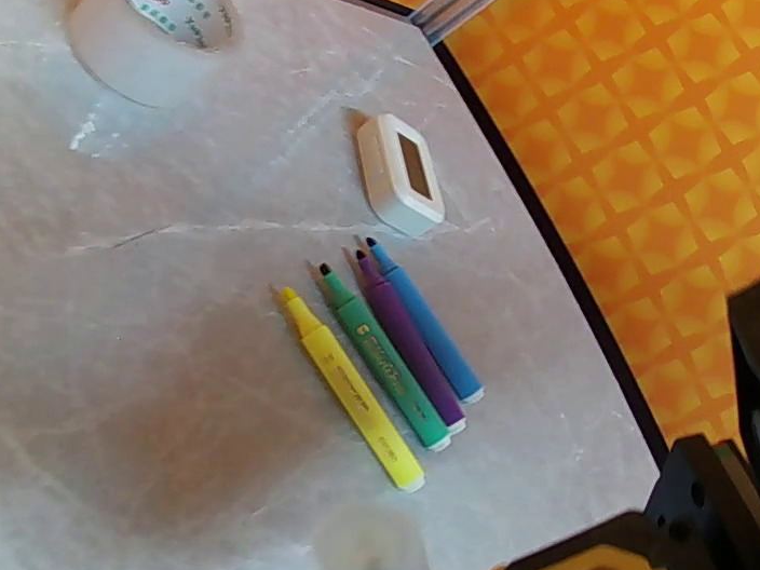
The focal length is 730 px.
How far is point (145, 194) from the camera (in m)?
0.34
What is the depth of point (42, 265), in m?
0.27
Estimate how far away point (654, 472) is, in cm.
66.4
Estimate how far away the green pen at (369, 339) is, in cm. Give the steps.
Real size ≈ 12.3 cm
Opposite edges: (321, 264), (441, 449)
Size in the image = √((441 − 321)² + (449 − 264)²) = 221 px
Depth = focal length × real size / size in the image = 730 × 12.3 / 221 = 40.6 cm
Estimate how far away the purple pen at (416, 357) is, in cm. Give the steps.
Real size ≈ 12.1 cm
Opposite edges: (357, 253), (458, 431)
Size in the image = √((458 − 357)² + (431 − 253)²) = 205 px
Depth = focal length × real size / size in the image = 730 × 12.1 / 205 = 43.1 cm
